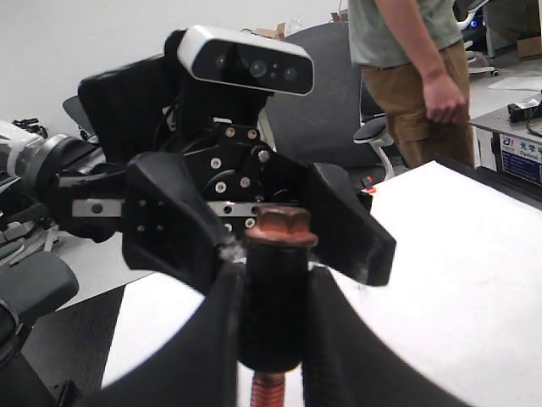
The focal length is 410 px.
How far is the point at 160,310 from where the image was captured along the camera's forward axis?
0.629 meters

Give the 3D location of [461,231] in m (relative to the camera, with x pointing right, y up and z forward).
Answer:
(0.249, -0.060, 0.561)

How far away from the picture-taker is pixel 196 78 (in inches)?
8.40

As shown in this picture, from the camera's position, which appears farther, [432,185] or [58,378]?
[432,185]

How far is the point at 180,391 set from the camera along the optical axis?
0.062 meters

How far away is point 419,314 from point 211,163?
1.124 feet

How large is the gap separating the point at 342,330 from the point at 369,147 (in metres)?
1.563

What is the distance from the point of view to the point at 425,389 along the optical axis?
6.6 cm

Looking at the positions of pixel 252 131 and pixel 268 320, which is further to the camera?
pixel 252 131

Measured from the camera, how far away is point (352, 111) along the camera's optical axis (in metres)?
1.586

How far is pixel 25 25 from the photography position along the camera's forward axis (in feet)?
9.325

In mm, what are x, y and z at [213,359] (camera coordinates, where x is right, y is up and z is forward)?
(-11, -30, 71)

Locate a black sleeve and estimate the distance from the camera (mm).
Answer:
[273,298], 100 mm

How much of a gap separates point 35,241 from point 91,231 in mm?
3723

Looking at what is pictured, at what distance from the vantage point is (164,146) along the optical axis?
9.06 inches

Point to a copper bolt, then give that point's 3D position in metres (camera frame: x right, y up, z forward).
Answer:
[284,225], at (0.002, -0.010, 0.103)

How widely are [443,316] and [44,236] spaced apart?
362.0cm

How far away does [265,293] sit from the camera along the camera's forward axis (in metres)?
0.100

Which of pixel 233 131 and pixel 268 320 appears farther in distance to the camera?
pixel 233 131
